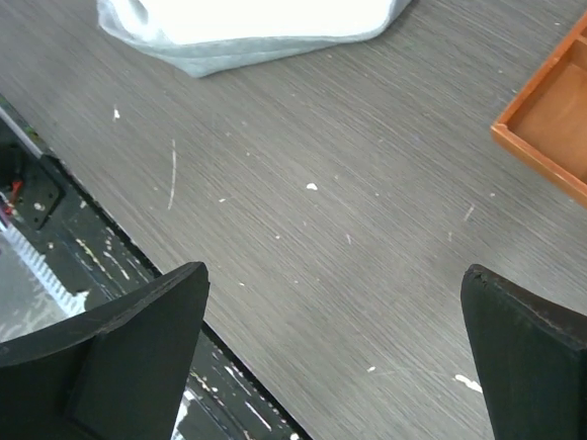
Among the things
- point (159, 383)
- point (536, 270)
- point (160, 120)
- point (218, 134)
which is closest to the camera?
point (159, 383)

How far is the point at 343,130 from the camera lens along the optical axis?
0.427 meters

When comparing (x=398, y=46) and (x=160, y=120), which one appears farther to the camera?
(x=160, y=120)

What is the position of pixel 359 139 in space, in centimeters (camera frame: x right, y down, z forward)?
(6.5, -7.8, 41.9)

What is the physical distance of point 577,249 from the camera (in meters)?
0.333

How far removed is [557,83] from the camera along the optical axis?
341 millimetres

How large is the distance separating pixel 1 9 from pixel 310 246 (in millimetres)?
588

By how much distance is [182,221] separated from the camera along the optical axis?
51.0 centimetres

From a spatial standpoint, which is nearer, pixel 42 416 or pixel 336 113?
pixel 42 416

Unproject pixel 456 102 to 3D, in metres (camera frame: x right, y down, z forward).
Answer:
(0.147, -0.105, 0.379)

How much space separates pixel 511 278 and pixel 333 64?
0.865 ft

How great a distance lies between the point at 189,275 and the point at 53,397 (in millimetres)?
64

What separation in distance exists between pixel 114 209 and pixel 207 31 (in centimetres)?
24.1

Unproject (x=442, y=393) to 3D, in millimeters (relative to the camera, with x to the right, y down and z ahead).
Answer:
(133, 155, 377)

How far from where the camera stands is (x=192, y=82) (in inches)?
20.07

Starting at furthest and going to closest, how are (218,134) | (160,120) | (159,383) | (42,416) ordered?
1. (160,120)
2. (218,134)
3. (159,383)
4. (42,416)

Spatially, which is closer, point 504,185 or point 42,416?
point 42,416

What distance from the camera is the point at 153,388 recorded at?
11.2cm

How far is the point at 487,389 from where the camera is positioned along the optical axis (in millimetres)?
120

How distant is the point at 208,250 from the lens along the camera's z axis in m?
0.492

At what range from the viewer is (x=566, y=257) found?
33.6cm

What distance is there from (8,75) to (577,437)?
77.4 cm

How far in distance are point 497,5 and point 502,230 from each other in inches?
7.79
